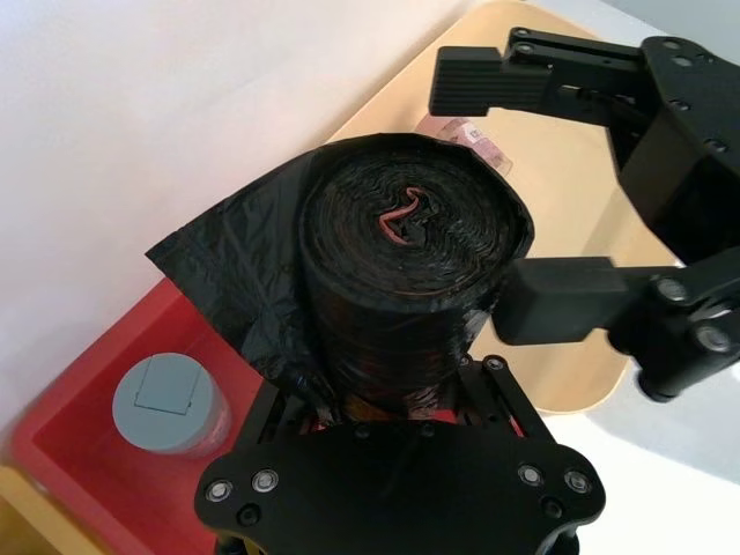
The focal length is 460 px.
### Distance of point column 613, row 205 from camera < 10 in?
No.

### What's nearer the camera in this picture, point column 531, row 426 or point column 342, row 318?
Point column 342, row 318.

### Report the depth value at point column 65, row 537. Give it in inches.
8.3 in.

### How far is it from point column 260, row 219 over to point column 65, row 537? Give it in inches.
8.2 in.

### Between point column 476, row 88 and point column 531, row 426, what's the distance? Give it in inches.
3.8 in.

